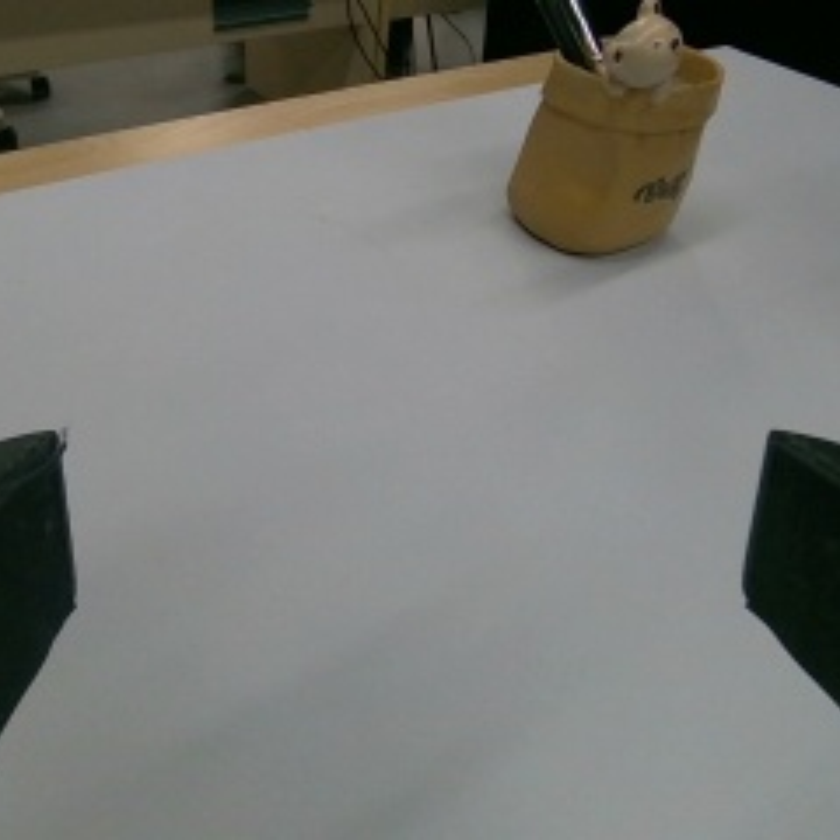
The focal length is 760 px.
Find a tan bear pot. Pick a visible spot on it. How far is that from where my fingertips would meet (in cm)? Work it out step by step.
Where the fingertips would meet: at (395, 469), depth ~ 11.4 cm
Tan bear pot: at (603, 166), depth ~ 32.9 cm
Ahead = object depth - fingertip depth = 32.9 - 11.4 = 21.5 cm
Right of the fingertips ~ 10.9 cm
Down from the fingertips ~ -11.7 cm
Total distance = sqrt(ahead**2 + right**2 + down**2) = sqrt(21.5**2 + 10.9**2 + (-11.7)**2) = 26.8 cm
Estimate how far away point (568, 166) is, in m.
0.337
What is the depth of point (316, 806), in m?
0.171
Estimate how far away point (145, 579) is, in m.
0.215
